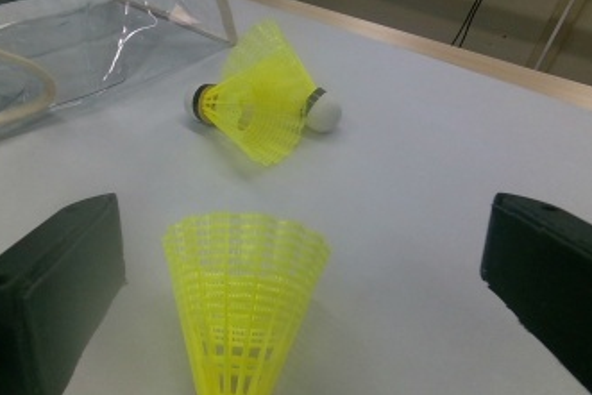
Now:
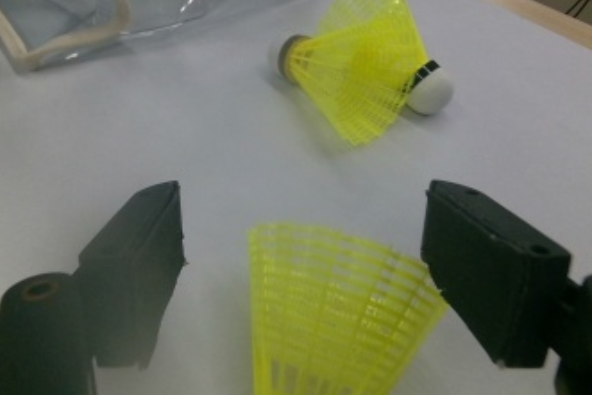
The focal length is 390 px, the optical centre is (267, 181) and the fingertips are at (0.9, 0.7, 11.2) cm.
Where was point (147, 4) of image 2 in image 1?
[72, 78]
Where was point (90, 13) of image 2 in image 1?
[19, 92]
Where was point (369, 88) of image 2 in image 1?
[272, 118]
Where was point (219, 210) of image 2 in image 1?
[153, 236]
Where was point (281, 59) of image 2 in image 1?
[195, 106]
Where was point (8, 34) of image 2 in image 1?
out of view
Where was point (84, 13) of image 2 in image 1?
[14, 93]
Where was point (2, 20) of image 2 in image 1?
out of view
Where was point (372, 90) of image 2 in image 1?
[276, 119]
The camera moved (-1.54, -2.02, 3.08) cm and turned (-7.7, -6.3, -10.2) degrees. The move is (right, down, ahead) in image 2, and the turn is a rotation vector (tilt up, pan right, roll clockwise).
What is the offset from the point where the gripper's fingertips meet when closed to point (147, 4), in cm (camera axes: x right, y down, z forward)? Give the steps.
Same point in image 1: (72, 78)
Lens distortion: small
Without the rotation = (72, 78) rotated by (7.7, 6.3, 10.2) degrees = (140, -4)
Disparity in y = -4 - 4 = -8 px, too small to triangulate
Depth ~ 28.4 cm
Right of the camera = (x - centre x) * depth / focal length = (147 - 267) * 28.4 / 390 = -8.7 cm
Down from the camera = (y - centre y) * depth / focal length = (4 - 181) * 28.4 / 390 = -12.9 cm
Offset = (right, down, depth) - fingertips = (-8.7, -12.9, 28.4) - (0.9, 0.7, 11.2) = (-9.6, -13.6, 17.2) cm
Would the fingertips close on that exact spot? no
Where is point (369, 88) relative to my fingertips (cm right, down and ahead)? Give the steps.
Same point in image 1: (272, 118)
Lens distortion: small
Without the rotation = (272, 118) rotated by (7.7, 6.3, 10.2) degrees = (332, 68)
Disparity in x = 332 - 369 = -37 px
Pixels from centre = 332 - 267 = 65 px
Depth = (focal length * move right - pixels from centre * move ahead) / disparity = (390 * (-1.54) - 65 * 3.08) / (-37) = (-600.6 - 200.2) / (-37) = -800.8 / (-37) = 21.6 cm
Right of the camera = (x - centre x) * depth / focal length = (369 - 267) * 21.6 / 390 = 5.6 cm
Down from the camera = (y - centre y) * depth / focal length = (88 - 181) * 21.6 / 390 = -5.2 cm
Offset = (right, down, depth) - fingertips = (5.6, -5.2, 21.6) - (0.9, 0.7, 11.2) = (4.7, -5.9, 10.4) cm
Would the fingertips close on that exact spot? no
